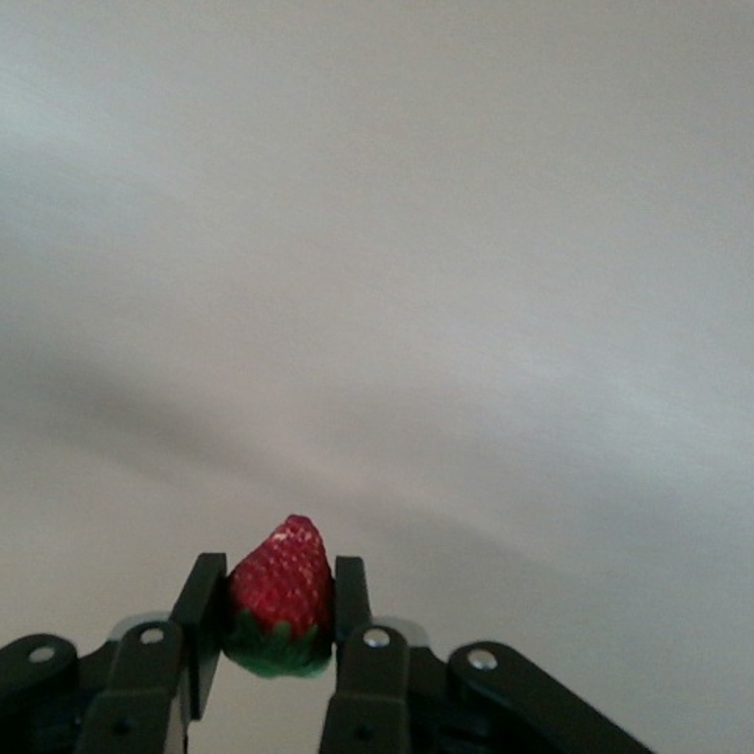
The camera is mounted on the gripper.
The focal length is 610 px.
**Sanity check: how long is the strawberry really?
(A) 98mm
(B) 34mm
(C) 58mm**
(B)

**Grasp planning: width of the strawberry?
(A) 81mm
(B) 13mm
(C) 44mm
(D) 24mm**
(D)

